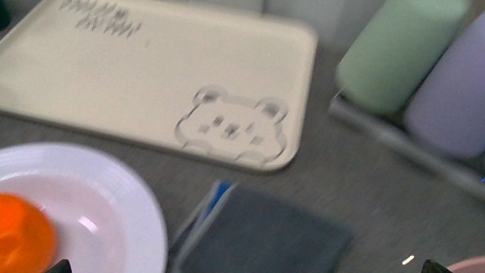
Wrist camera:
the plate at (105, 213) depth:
0.36 m
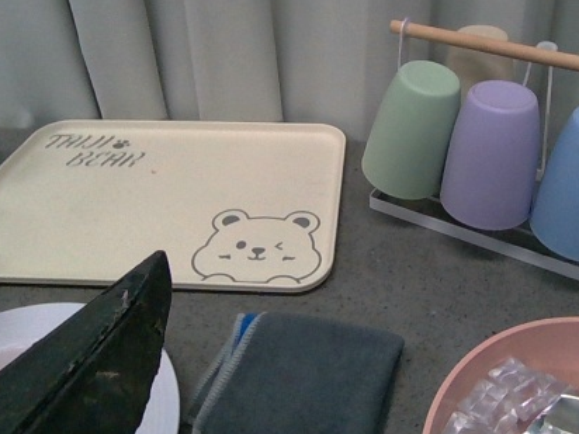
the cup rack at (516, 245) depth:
0.50 m
